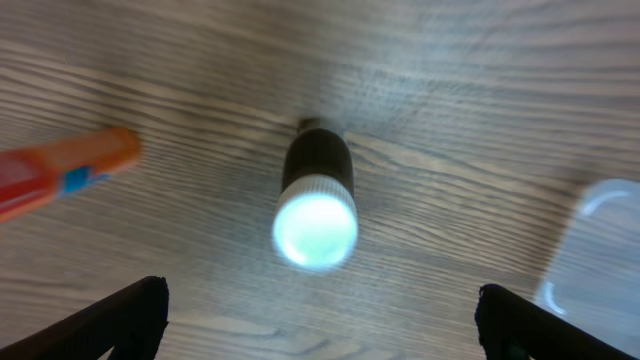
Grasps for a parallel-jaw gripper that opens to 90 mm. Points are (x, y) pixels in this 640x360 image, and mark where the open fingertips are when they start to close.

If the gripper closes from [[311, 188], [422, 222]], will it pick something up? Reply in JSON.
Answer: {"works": false, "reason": "finger_hits_object"}

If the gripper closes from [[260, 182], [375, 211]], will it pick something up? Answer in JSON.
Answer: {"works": true}

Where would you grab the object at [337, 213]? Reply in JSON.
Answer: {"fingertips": [[258, 202], [377, 206]]}

